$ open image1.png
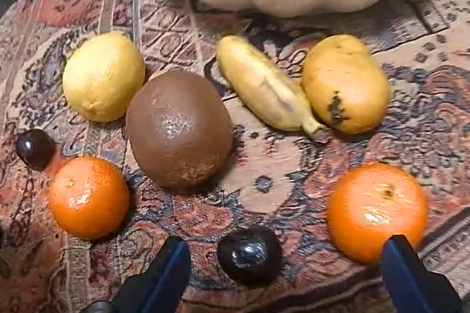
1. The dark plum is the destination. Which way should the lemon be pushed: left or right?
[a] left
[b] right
b
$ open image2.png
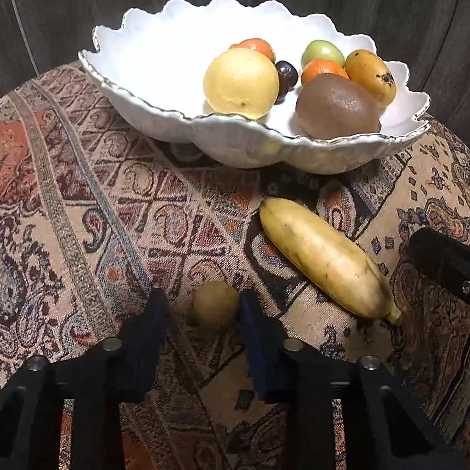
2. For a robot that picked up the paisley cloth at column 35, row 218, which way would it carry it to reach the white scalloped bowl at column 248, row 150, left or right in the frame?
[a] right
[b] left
a
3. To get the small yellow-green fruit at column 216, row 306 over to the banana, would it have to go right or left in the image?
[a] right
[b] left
a
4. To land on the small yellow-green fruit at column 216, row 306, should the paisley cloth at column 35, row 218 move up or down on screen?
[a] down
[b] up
a
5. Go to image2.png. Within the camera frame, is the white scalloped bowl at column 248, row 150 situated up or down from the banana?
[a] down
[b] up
b
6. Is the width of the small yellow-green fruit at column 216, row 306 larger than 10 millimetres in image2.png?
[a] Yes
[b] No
a
